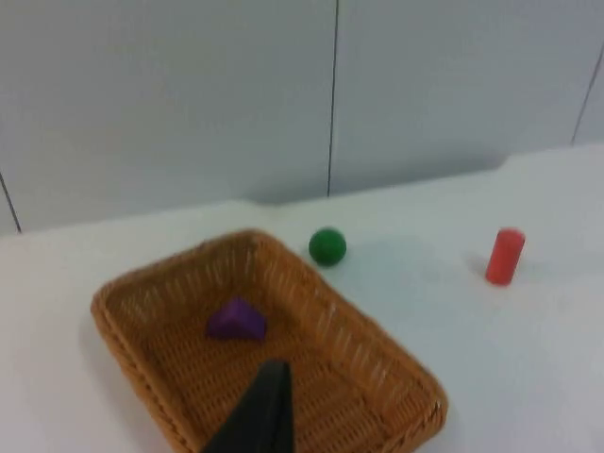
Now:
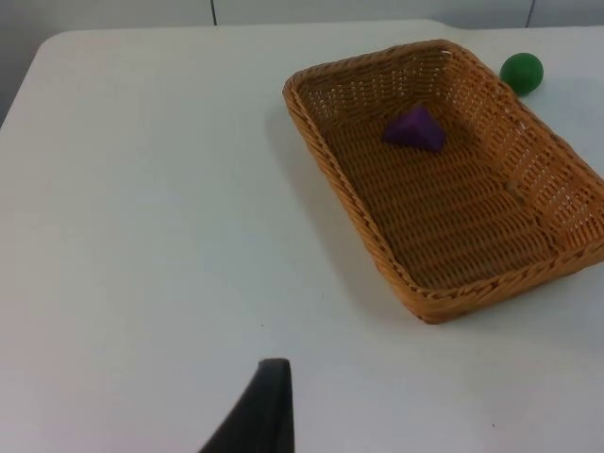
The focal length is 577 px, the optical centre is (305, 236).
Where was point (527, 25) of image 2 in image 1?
[328, 192]
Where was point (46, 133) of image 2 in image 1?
out of view
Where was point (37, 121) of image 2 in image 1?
out of view
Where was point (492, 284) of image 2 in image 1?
out of view
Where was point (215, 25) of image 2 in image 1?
[19, 231]
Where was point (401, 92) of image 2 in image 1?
[219, 282]
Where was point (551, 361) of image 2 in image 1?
out of view
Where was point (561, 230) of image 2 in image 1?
[385, 406]
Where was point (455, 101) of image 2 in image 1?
[271, 285]
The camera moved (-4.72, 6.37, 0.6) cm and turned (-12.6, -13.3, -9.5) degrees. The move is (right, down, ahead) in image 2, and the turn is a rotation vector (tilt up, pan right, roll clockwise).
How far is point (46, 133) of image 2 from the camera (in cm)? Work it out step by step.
Same point in image 1: out of view, so can't triangulate
Depth ≈ 63.0 cm
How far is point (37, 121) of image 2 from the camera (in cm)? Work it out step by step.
Same point in image 1: out of view, so can't triangulate
Depth ≈ 64.6 cm
